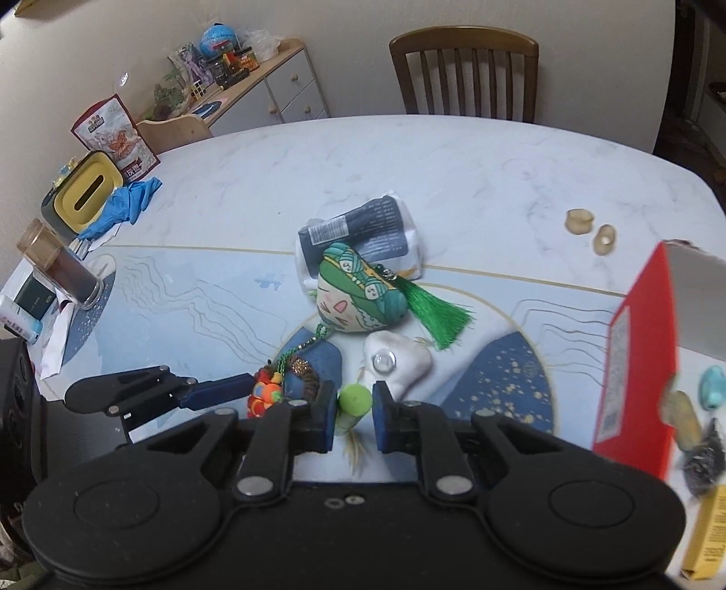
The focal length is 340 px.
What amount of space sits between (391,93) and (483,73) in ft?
1.16

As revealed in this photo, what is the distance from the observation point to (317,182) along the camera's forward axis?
431 millimetres

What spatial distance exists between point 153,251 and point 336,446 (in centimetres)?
42.3

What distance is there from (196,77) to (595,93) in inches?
52.65

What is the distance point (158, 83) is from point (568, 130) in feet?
4.48

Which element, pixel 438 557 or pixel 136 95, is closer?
pixel 438 557

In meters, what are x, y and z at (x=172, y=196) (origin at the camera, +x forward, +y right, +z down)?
(0.541, -0.343, -0.211)

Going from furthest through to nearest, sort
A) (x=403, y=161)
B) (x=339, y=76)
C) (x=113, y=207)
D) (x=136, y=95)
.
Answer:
1. (x=339, y=76)
2. (x=136, y=95)
3. (x=113, y=207)
4. (x=403, y=161)

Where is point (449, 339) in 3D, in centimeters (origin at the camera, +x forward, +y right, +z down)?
(26.9, 7.6, 2.4)

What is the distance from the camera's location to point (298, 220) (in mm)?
396

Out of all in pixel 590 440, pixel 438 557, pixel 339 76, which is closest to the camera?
pixel 438 557

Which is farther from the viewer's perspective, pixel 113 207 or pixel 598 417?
pixel 113 207

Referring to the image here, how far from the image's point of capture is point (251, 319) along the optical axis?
0.33 metres

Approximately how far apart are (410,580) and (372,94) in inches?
51.98

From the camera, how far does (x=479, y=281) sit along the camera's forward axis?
11.50 inches

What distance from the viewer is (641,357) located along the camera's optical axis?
0.505 ft

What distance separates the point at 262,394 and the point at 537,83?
3.926 ft

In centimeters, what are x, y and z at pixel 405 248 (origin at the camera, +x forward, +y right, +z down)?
(29.6, 4.4, -5.5)

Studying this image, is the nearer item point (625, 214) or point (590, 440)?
point (590, 440)

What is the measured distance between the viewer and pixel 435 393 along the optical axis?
0.25m

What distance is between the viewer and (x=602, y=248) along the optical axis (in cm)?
26.8

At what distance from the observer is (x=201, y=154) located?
0.61 meters

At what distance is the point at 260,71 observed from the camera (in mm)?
811
